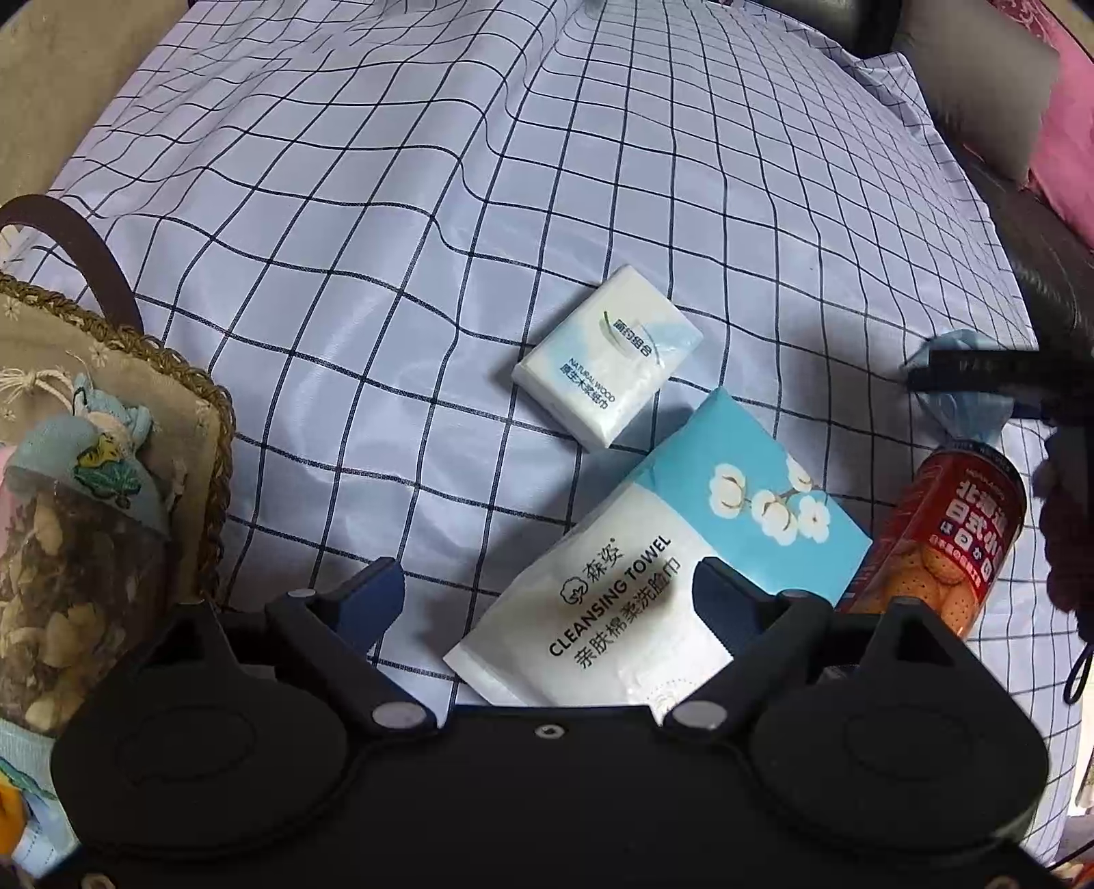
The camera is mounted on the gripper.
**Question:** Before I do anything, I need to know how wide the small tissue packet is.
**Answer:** 5.0cm

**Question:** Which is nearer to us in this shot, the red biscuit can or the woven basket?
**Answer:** the woven basket

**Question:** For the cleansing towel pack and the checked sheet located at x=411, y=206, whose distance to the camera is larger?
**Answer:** the checked sheet

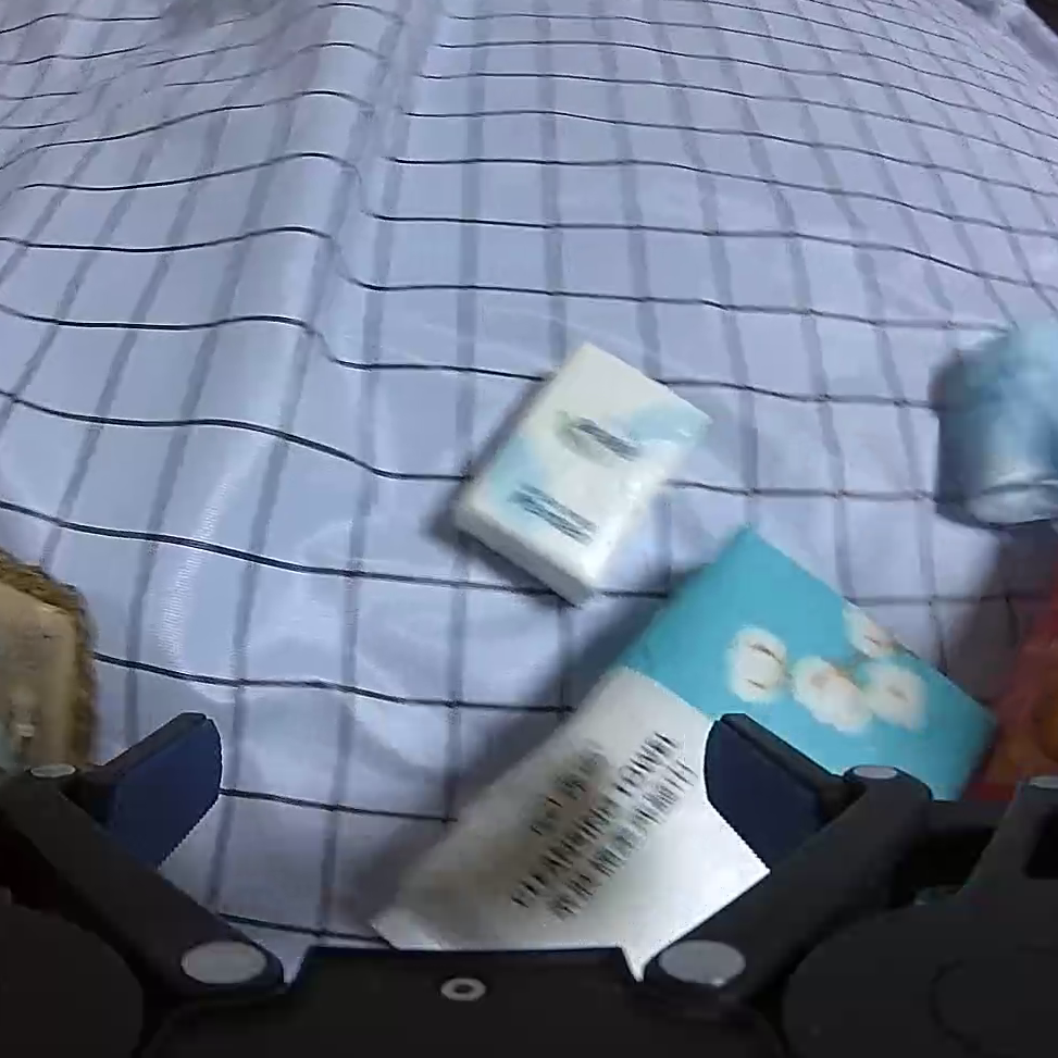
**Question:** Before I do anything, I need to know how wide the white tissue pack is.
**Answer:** 5.2cm

